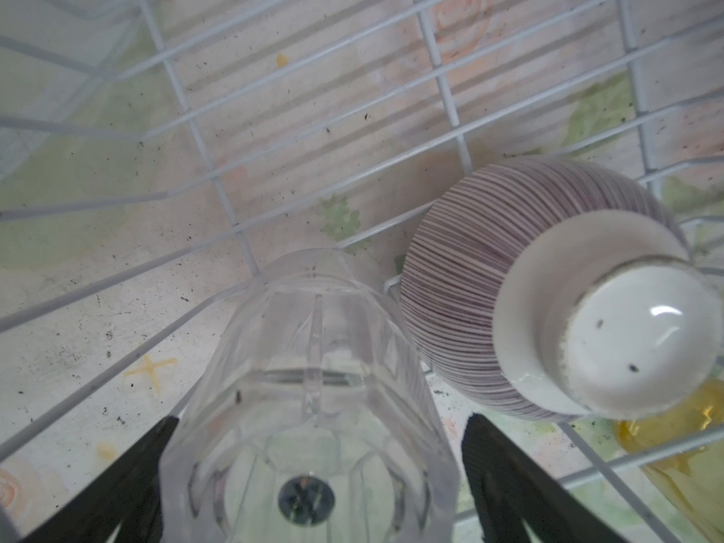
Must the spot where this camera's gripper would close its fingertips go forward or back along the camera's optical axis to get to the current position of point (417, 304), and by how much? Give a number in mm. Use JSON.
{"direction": "forward", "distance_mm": 43}

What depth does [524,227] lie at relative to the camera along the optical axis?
11.2 cm

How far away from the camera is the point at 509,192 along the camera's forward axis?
0.119m

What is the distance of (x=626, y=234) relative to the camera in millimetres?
105

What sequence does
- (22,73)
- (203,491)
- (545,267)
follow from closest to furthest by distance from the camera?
(203,491), (545,267), (22,73)

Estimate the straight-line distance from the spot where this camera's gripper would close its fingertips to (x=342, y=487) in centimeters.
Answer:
2.6

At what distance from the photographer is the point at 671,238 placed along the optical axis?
0.367 feet

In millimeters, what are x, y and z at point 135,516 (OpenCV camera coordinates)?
(-57, 58, 72)

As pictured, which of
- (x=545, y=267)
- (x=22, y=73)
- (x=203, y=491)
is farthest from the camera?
(x=22, y=73)

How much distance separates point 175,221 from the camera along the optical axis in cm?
15.6

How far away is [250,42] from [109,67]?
73 millimetres

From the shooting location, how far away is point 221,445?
0.062 meters

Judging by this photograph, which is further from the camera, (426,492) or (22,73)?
(22,73)

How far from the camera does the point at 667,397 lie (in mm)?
110

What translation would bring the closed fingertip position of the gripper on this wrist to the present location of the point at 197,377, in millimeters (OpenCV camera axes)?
(-87, 12, 80)

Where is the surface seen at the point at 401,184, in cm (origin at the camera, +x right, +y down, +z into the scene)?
(2.0, -4.4, 16.7)

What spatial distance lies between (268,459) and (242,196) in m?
0.127

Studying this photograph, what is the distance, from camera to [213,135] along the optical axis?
5.89 inches

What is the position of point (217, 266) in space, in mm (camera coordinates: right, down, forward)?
(-82, -3, 163)

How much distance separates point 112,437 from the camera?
17.6cm

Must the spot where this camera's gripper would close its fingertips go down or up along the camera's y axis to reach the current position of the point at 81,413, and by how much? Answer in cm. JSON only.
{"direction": "down", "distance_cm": 3.4}

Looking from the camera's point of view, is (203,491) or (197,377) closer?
(203,491)

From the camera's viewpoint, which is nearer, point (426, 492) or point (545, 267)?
point (426, 492)

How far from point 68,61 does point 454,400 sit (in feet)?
0.906

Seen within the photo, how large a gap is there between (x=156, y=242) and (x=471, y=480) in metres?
0.174

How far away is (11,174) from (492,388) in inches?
9.99

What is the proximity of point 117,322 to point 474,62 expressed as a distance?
0.236m
